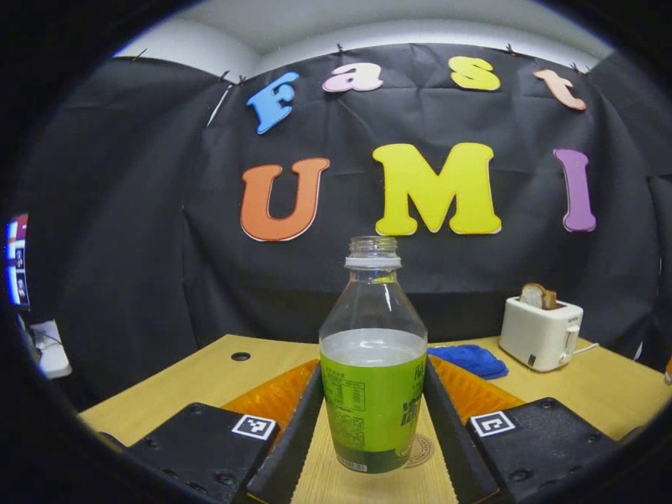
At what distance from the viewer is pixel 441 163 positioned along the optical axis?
0.541 meters

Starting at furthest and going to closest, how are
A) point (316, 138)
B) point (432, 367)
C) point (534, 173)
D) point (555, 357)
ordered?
point (316, 138), point (534, 173), point (555, 357), point (432, 367)

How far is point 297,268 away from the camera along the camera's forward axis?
2.074 ft

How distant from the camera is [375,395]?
3.67 inches

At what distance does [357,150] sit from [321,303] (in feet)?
1.593

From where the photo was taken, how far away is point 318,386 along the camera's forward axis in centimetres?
11.2

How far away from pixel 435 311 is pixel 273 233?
0.491 metres

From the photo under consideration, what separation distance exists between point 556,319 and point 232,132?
1145mm

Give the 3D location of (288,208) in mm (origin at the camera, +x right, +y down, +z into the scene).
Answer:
(-137, -139, 662)

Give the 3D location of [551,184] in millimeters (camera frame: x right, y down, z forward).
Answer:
(585, -227, 445)

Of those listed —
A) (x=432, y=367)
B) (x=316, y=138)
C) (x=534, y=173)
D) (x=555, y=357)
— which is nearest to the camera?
(x=432, y=367)

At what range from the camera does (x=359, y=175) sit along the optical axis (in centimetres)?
61.0

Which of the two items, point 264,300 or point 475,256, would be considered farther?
point 264,300

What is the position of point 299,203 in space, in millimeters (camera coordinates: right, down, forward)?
(-103, -151, 651)

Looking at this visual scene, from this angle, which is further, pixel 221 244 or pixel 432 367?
pixel 221 244

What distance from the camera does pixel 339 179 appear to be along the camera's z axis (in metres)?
0.627

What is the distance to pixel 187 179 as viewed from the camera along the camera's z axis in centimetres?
74.1

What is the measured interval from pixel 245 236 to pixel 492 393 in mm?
711

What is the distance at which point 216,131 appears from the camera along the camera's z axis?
77.5 centimetres

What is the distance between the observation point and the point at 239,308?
691 millimetres

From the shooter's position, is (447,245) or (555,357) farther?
(447,245)

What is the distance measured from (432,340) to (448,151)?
22.69 inches

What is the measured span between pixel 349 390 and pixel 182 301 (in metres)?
0.802
